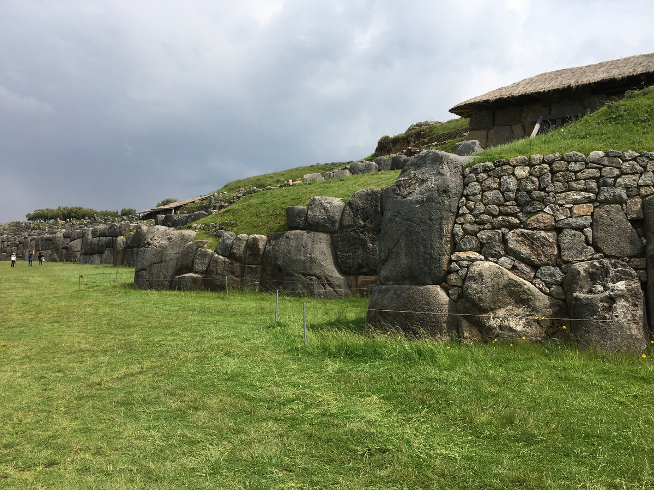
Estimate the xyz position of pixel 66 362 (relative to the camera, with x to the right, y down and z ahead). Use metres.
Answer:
(-4.51, 2.04, 7.49)

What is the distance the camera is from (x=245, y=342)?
859 centimetres

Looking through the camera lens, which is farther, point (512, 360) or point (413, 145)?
point (413, 145)

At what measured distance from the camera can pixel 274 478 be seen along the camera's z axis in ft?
12.2

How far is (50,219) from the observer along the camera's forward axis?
7350cm

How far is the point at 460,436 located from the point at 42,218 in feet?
280

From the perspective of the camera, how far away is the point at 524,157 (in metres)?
7.95

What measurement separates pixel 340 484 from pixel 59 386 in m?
4.77

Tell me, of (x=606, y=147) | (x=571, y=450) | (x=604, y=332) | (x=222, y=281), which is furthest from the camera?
(x=222, y=281)

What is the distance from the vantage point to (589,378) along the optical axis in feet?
18.4

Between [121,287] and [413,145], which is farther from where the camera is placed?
[413,145]

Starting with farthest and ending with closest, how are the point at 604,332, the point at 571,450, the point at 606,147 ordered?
the point at 606,147, the point at 604,332, the point at 571,450

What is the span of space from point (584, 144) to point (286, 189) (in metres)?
15.2

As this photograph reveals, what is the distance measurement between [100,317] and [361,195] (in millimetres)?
8521

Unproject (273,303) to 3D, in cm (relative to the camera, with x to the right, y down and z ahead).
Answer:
(-162, 179, 1318)

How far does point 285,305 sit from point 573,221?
26.5 feet

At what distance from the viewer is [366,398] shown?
5.39 metres

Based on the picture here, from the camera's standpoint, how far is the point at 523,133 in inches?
672

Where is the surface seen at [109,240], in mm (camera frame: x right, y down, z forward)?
(-16275, -306, 32375)

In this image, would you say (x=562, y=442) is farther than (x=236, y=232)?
No

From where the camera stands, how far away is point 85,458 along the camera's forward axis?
4.12 meters

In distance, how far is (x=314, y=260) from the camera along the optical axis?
14.3 meters

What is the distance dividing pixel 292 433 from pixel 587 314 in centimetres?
486
